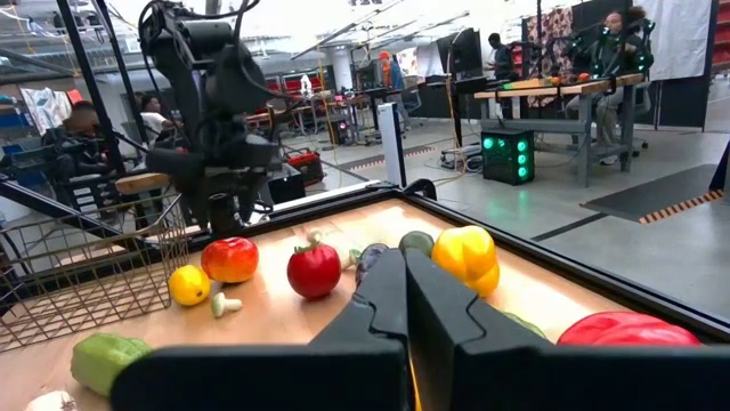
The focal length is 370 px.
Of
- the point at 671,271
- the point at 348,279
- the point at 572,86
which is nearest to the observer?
the point at 348,279

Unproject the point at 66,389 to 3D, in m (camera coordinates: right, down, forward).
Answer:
(-0.309, 0.191, 0.383)

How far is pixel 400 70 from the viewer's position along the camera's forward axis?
5128mm

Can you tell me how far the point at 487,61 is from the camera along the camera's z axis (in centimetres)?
357.3

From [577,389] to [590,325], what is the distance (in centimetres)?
29.2

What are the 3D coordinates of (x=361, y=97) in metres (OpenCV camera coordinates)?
(-0.035, -1.517, 5.178)

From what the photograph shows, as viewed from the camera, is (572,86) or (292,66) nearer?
(572,86)

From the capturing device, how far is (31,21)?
13.060 feet

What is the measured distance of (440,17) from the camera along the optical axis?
4.873m

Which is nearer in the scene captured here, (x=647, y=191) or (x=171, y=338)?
(x=171, y=338)

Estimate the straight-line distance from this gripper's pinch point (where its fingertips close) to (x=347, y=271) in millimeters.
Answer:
442

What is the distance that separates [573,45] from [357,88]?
283.6 cm

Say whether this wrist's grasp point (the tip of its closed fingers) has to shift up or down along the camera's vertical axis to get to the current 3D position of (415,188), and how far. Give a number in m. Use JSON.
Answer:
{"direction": "up", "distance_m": 0.059}

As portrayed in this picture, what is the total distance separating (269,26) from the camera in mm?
4744

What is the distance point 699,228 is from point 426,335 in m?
2.941

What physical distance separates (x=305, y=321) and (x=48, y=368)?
0.291m

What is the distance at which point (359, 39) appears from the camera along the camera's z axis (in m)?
5.061

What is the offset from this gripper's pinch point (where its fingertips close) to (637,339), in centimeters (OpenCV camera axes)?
(17.1, 7.0, 13.5)

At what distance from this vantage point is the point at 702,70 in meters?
3.482

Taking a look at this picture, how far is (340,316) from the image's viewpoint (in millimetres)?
68

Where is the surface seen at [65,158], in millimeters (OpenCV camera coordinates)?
(-2464, -402, 3042)

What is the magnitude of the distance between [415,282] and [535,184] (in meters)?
3.676

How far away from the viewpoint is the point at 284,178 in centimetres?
266.2

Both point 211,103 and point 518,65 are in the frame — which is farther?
point 518,65

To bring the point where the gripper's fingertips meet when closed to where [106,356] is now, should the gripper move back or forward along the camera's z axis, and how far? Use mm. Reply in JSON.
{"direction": "forward", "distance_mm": 237}

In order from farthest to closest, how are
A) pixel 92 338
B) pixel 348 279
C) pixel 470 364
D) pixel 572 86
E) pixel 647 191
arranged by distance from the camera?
1. pixel 647 191
2. pixel 572 86
3. pixel 348 279
4. pixel 92 338
5. pixel 470 364

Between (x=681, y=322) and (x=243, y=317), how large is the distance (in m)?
0.456
